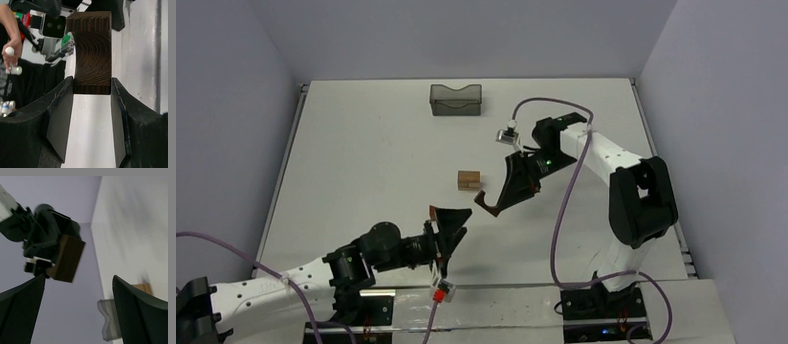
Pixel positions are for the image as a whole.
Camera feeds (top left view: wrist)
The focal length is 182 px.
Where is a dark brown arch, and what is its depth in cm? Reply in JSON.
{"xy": [93, 53], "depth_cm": 14.9}
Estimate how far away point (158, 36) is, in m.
0.372
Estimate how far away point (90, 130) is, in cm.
56.2
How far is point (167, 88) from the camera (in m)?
0.326
